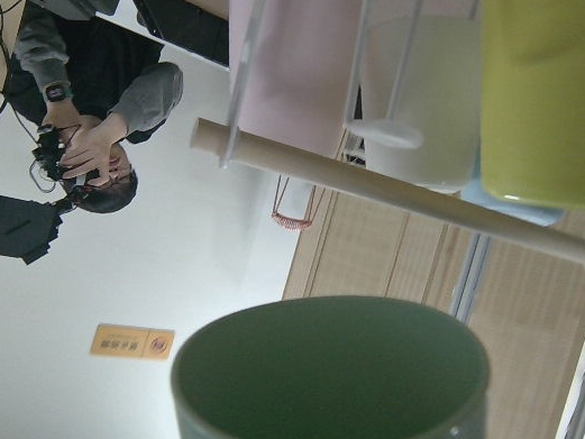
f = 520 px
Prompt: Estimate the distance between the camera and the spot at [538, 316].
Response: Looks like 1.41 metres.

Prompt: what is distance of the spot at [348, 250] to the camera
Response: Roughly 2.03 metres from the viewpoint.

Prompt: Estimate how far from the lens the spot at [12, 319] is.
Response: About 2.37 metres from the camera.

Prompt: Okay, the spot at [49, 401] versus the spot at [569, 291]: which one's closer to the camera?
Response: The closer one is the spot at [569, 291].

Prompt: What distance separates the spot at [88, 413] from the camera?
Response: I'd say 2.64 metres.

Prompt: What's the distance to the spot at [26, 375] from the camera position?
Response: Its depth is about 2.45 metres.

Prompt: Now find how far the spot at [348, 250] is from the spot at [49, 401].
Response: Looks like 1.66 metres.

